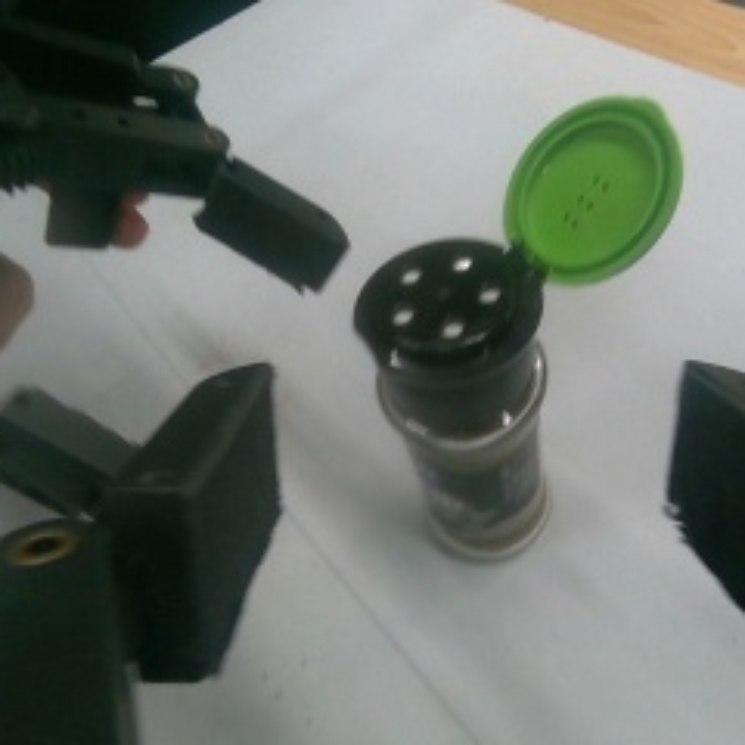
(1) Which side of the jar, left or right as the camera sees it, would you poke so that it slides closer to the green flip lid?
Solution: Left.
(2) Which vertical edge of the frame is not the closest one to the green flip lid, left or right?
Solution: Left.
